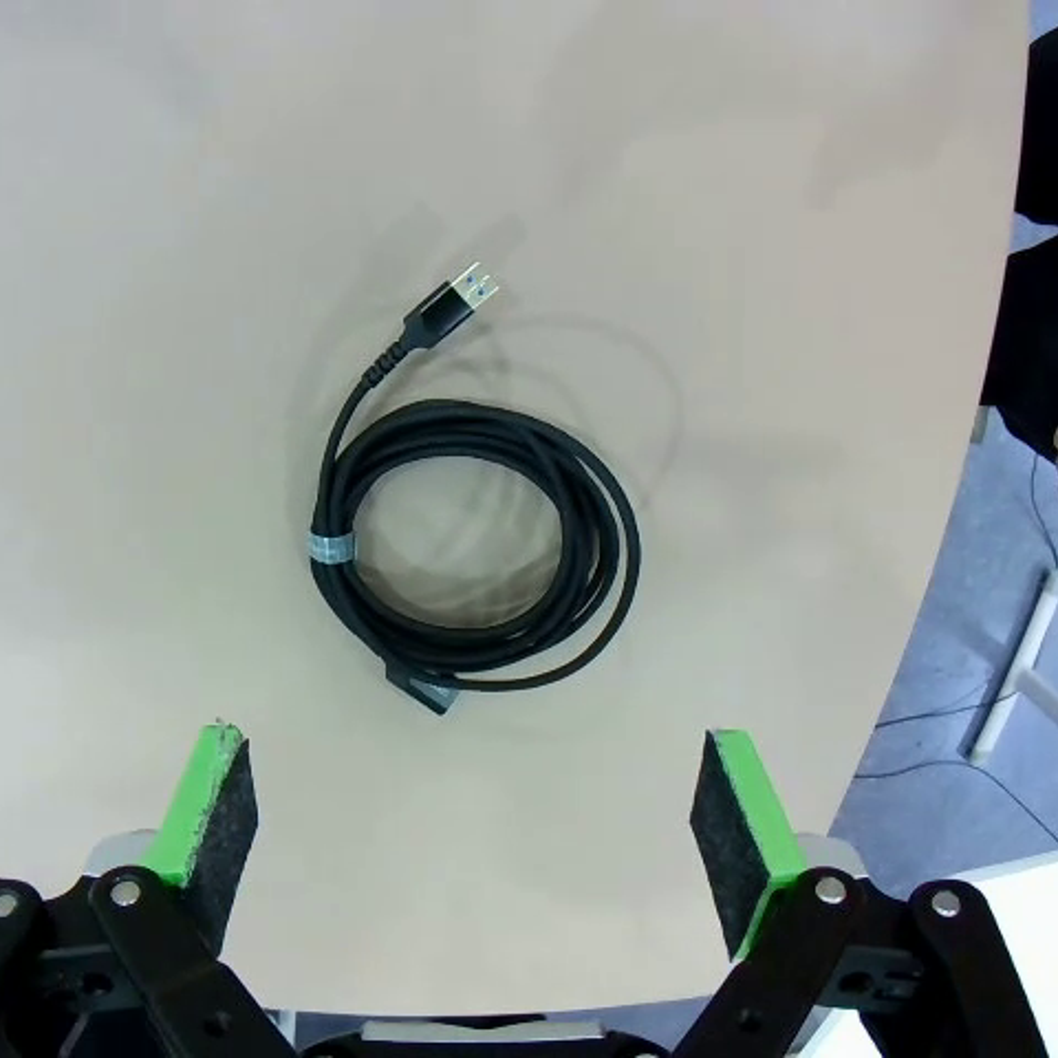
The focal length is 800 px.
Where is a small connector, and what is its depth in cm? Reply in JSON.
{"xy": [452, 303], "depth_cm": 26.2}
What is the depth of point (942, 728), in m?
1.55
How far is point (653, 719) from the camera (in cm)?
36.8
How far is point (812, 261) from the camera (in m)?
0.29
